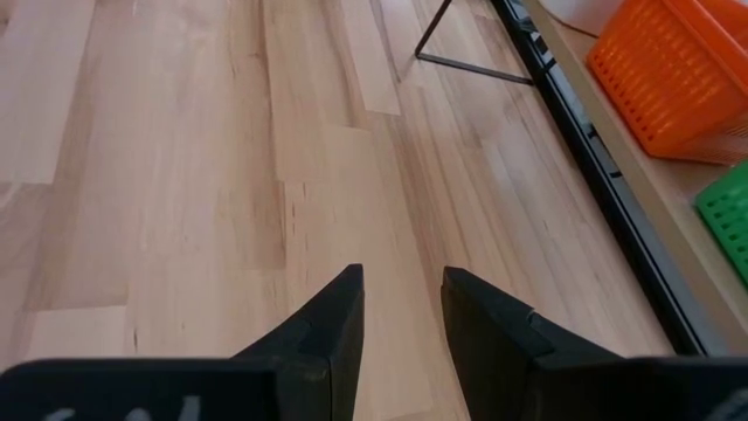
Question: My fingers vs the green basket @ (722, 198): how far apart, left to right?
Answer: 18.2 centimeters to the right

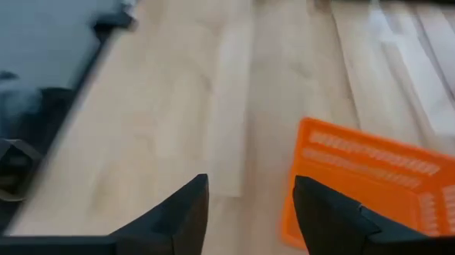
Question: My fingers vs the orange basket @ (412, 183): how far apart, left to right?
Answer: 17.1 centimeters to the right

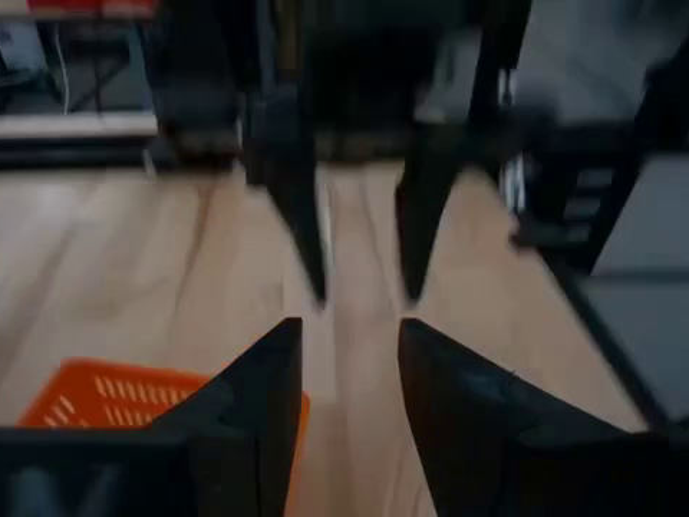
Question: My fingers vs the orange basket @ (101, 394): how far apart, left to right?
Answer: 14.2 centimeters to the left

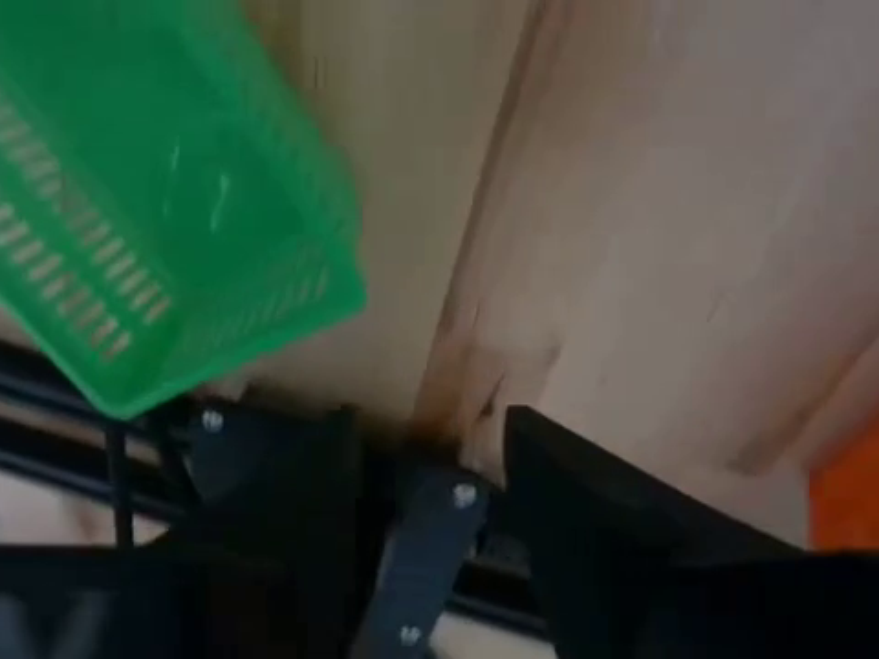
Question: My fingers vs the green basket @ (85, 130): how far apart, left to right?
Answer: 11.7 centimeters to the left

